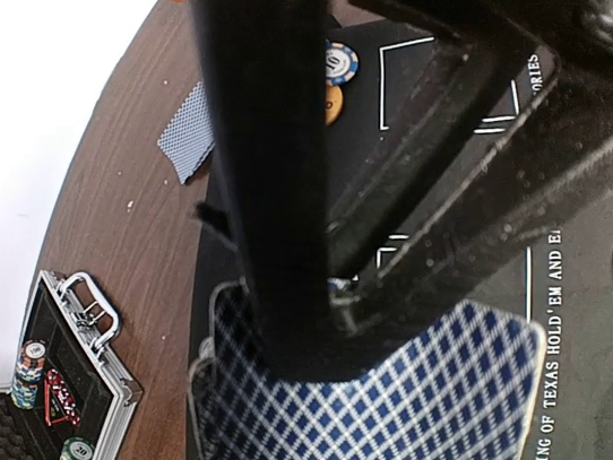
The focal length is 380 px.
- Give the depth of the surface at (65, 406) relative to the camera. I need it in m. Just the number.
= 0.343
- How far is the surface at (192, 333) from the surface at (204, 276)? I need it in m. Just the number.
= 0.048
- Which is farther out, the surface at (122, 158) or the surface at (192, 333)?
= surface at (122, 158)
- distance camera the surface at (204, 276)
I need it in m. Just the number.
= 0.295
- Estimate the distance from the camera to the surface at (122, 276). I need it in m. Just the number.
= 0.352
